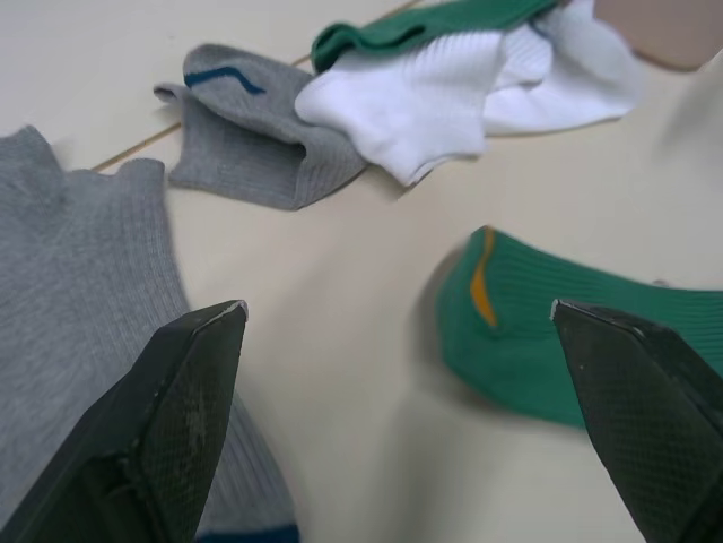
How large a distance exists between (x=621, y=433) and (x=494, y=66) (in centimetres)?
20.2

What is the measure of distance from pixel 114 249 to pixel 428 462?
0.146 meters

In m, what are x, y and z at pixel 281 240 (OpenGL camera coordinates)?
(-0.035, 0.013, -0.197)

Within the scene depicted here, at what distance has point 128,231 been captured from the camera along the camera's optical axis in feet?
0.603

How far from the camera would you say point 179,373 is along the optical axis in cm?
6.6

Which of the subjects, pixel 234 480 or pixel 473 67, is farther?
pixel 473 67

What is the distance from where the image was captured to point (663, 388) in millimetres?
65

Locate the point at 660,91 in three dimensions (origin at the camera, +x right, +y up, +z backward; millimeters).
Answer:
(202, 121, -295)

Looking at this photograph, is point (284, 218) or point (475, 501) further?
point (284, 218)

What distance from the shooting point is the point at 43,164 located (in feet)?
0.607

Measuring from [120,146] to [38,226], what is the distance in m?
0.060

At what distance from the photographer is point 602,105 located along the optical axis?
0.879 ft

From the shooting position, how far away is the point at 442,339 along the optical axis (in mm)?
175

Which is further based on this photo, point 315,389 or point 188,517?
point 315,389

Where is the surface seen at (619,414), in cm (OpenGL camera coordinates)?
(4.5, -2.5, -7.6)

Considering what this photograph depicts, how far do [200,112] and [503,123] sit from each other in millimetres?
159

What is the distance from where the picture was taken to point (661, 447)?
0.065 m

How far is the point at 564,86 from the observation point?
0.856 feet

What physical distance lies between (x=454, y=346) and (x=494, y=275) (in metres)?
0.035

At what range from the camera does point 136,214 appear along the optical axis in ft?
0.612

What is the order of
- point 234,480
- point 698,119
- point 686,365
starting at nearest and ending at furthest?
point 686,365 < point 234,480 < point 698,119

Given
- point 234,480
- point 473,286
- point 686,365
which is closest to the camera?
point 686,365

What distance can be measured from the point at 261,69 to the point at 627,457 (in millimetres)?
218
